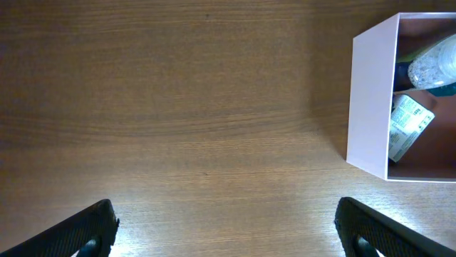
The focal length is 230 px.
The arm's lateral step to align the jaws with the box at pixel (x=426, y=164) is 307 mm to the right.
In the gripper's forward direction, the gap from the tips to the box at pixel (x=426, y=164) measures 226 mm.
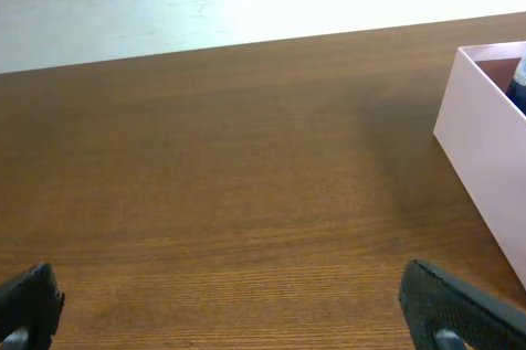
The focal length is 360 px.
The arm's lateral step to align the jaws with the box at pixel (x=524, y=182) is 186 mm to the right.
In the gripper's forward direction, the gap from the tips to the box at pixel (x=524, y=182) measures 126 mm.
